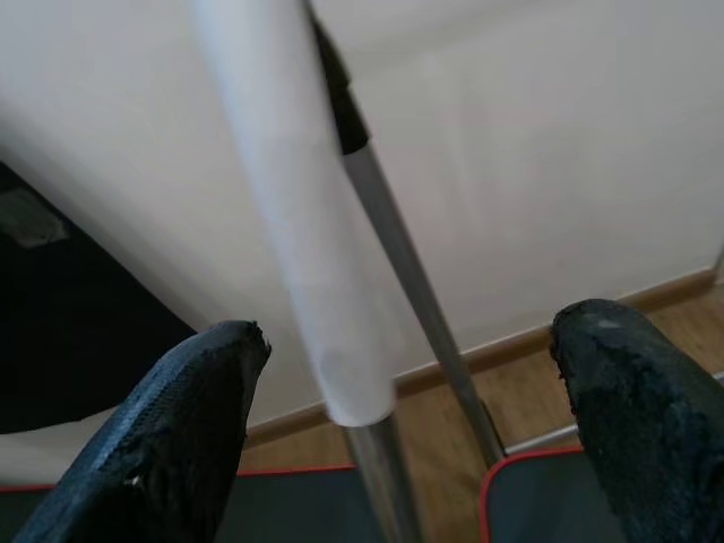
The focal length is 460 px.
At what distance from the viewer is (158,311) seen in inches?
21.74

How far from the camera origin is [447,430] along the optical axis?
2.818ft

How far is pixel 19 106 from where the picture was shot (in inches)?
14.55

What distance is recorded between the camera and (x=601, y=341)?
7.8 centimetres

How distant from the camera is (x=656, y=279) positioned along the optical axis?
0.84 metres

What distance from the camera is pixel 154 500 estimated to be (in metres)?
0.06

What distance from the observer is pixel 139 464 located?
0.199 feet

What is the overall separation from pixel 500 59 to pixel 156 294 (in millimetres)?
458

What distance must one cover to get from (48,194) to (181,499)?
0.46 meters

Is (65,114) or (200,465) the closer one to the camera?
(200,465)

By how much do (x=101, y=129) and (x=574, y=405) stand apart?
432mm

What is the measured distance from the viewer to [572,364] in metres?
0.09

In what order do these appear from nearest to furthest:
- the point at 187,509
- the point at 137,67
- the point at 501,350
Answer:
the point at 187,509, the point at 137,67, the point at 501,350

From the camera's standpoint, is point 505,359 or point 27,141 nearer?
point 27,141

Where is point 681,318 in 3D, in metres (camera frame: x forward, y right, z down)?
(0.874, 0.611, 0.100)

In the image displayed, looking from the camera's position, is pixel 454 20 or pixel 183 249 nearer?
pixel 454 20

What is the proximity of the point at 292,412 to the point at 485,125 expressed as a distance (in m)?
0.64

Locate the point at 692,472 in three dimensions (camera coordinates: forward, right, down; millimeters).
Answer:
(61, 44, 28)

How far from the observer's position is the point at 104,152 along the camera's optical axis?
1.350ft

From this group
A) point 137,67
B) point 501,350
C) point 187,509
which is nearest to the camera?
point 187,509

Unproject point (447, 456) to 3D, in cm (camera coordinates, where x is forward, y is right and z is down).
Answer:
(83.7, 15.6, 34.8)

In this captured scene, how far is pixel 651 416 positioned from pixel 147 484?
73mm

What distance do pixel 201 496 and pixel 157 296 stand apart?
0.53 meters
